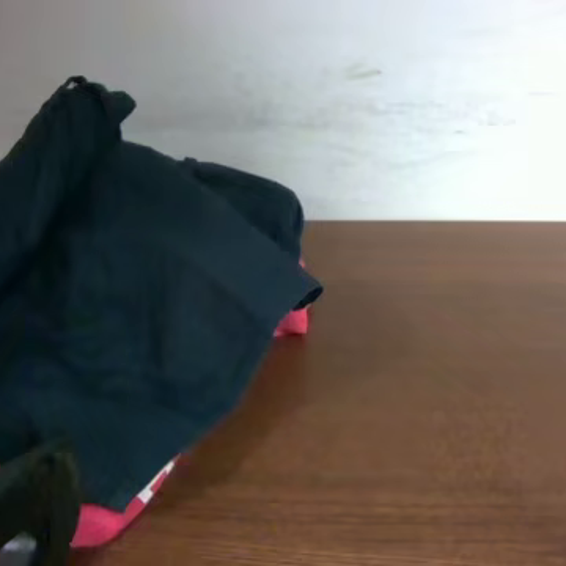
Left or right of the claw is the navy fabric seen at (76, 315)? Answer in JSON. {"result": "left"}
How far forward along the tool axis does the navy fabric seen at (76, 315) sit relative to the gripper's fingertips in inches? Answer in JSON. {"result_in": 8.0}
